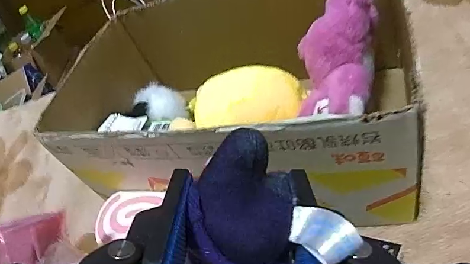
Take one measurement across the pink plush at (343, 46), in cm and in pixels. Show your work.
Physical span: about 4.7 cm
Opposite edges: (298, 46), (373, 46)
Apparent span = 373 - 298 = 75 px
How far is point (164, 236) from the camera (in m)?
0.08
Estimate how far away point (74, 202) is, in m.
0.32
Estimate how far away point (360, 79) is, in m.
0.20
